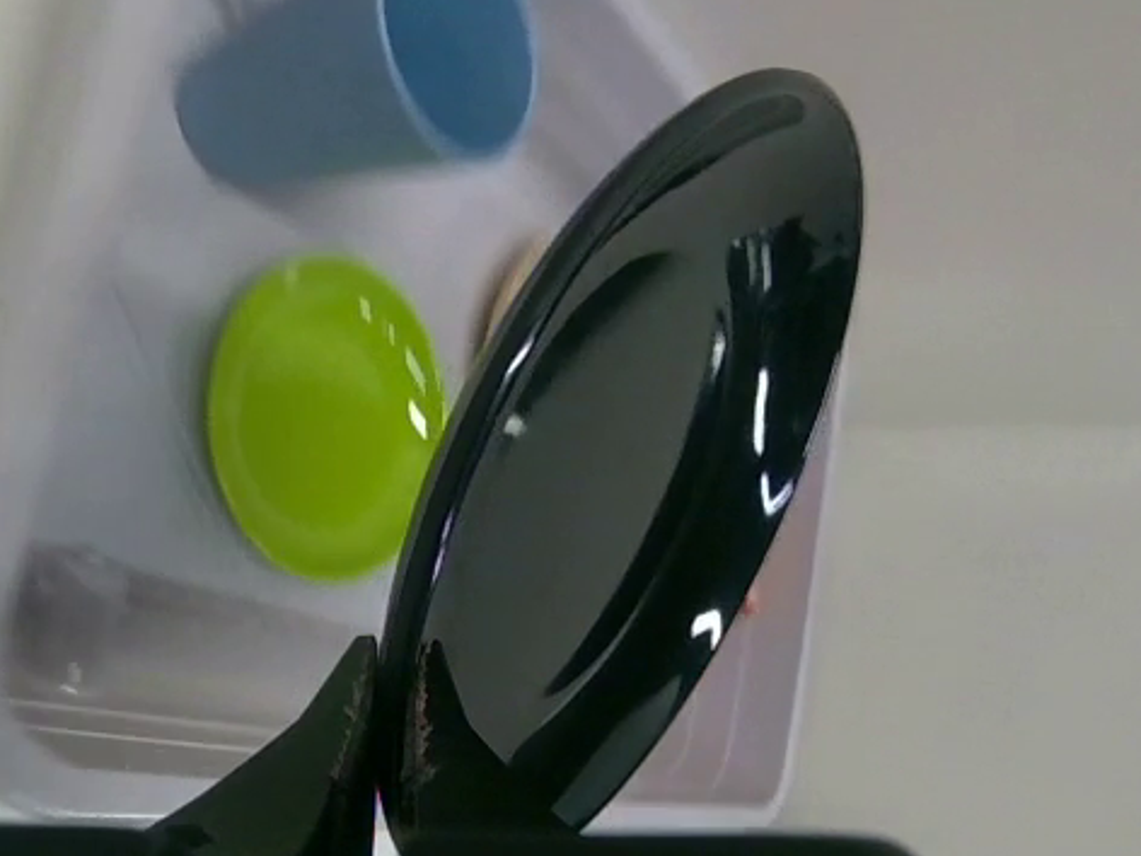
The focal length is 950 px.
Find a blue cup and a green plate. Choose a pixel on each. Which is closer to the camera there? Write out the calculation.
Blue cup: at (395, 88), depth ≈ 30.8 cm
Green plate: at (325, 378), depth ≈ 44.5 cm
Compare the depths: 30.8 < 44.5
Answer: blue cup
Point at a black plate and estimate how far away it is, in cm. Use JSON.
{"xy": [610, 487], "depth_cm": 17.7}
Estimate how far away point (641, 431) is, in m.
0.177
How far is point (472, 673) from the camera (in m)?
0.164
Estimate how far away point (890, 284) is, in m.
0.678
